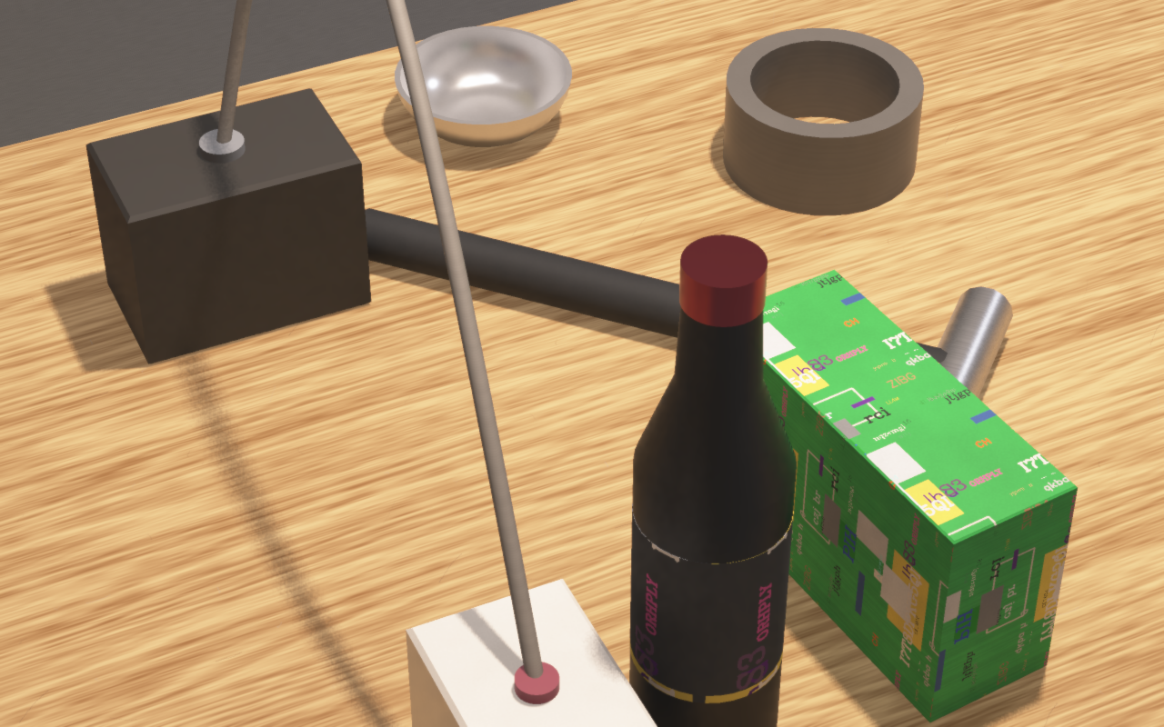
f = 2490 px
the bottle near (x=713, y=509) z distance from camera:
35.0 inches
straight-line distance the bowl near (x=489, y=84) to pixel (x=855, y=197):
8.5 inches
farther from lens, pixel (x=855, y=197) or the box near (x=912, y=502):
pixel (x=855, y=197)
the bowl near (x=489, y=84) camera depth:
52.7 inches
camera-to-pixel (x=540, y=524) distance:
42.8 inches
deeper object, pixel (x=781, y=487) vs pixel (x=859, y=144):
pixel (x=859, y=144)
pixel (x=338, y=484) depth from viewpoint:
43.5 inches
